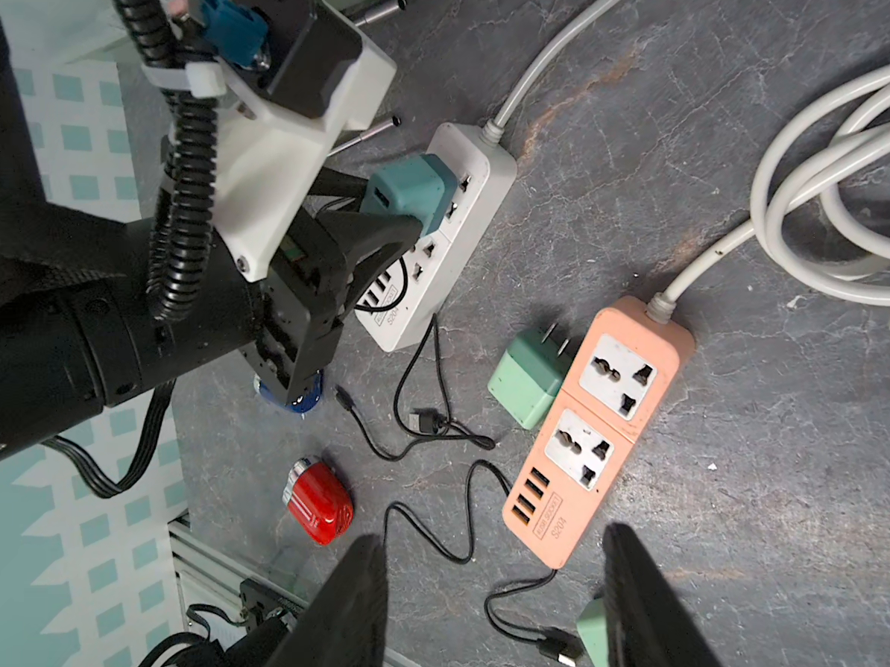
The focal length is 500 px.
Before approaching the pale green charger at x=590, y=634, how far must I move horizontally and vertically to be lined up, in m? Digits only. Count right and down as positive.
[0.06, 0.22]
